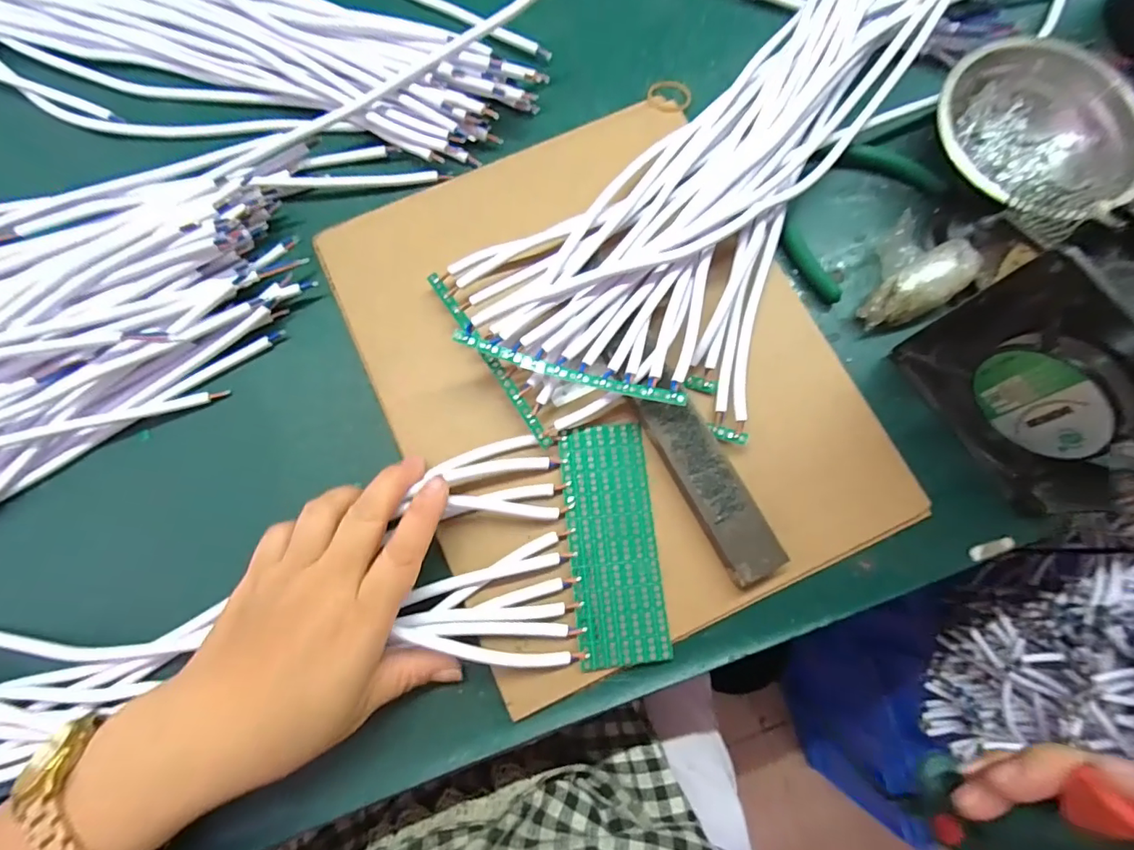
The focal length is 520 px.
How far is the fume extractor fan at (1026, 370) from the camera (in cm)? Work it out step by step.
Edge pixels: (1082, 226), (1080, 513)
Actual span ≈ 13.9 cm
Apparent span = √((1082 - 1080)² + (513 - 226)²) = 287 px
Distance from the camera = focal length · actual span / apparent span = 520 · 13.9 / 287 = 25.2 cm
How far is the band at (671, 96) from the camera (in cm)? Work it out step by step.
Edge pixels: (645, 97), (692, 97)
Actual span ≈ 3.2 cm
Apparent span = 692 - 645 = 47 px
Distance from the camera = focal length · actual span / apparent span = 520 · 3.2 / 47 = 35.4 cm
